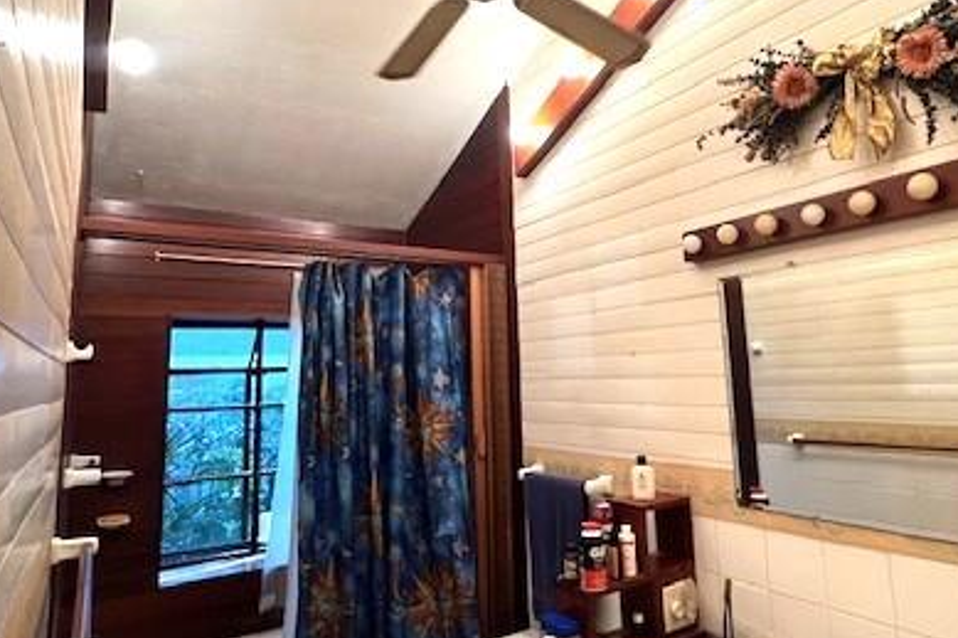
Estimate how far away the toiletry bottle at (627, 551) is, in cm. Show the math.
Opposite edges: (624, 522), (629, 579)
True size ≈ 15.2 cm
Size in the image = √((629 − 624)² + (579 − 522)²) = 57 px
Focal length ≈ 680 px
Distance = focal length × true size ÷ size in the image = 680 × 15.2 ÷ 57 = 181.3 cm
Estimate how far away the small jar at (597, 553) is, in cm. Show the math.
Opposite edges: (595, 521), (595, 594)
True size ≈ 19.3 cm
Size in the image = 594 − 521 = 73 px
Distance = focal length × true size ÷ size in the image = 680 × 19.3 ÷ 73 = 179.8 cm
